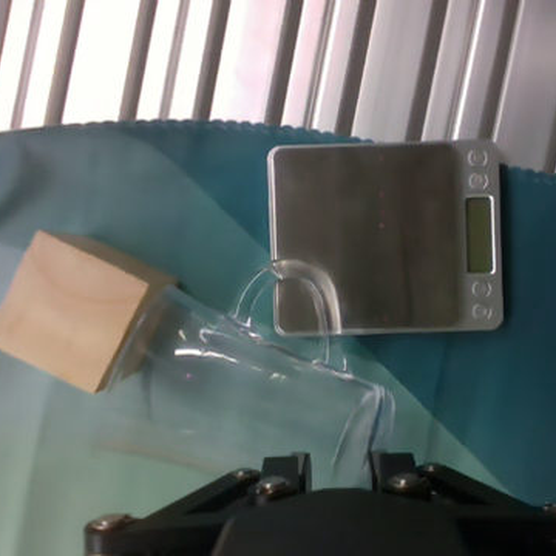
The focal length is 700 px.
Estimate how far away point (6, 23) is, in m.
0.393
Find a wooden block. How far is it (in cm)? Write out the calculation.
Location: (81, 292)
Endpoints: (14, 278), (127, 333)
Size in the image = √((127 − 14)² + (333 − 278)²) = 126 px
Real size ≈ 6.0 cm
Depth = focal length × real size ÷ size in the image = 700 × 6.0 ÷ 126 = 33.3 cm
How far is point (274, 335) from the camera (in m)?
0.392
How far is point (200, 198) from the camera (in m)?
0.392
